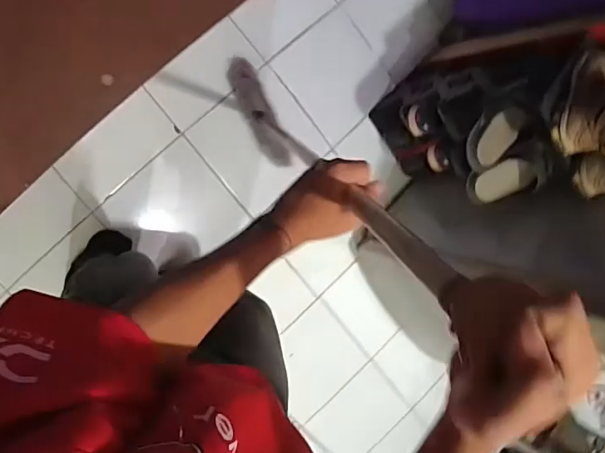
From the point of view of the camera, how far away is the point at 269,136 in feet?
4.205

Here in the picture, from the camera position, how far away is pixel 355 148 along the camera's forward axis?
1450 mm

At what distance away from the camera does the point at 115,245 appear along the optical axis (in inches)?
46.61

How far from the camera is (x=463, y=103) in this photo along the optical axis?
1111 mm

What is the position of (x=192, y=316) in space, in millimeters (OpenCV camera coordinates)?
(-88, 75, 408)

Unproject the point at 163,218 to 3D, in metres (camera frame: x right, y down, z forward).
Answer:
(-0.345, -0.019, 1.237)

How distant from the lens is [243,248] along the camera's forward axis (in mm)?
463

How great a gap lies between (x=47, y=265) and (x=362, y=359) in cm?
92.5

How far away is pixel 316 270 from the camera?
1421 mm

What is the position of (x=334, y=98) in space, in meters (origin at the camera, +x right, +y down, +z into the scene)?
(0.097, -0.359, 1.418)

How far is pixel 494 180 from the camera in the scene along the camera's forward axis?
1072 mm

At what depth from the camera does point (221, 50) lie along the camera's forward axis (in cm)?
126.2

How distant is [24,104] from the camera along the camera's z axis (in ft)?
1.331

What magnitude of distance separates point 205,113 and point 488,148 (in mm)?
696
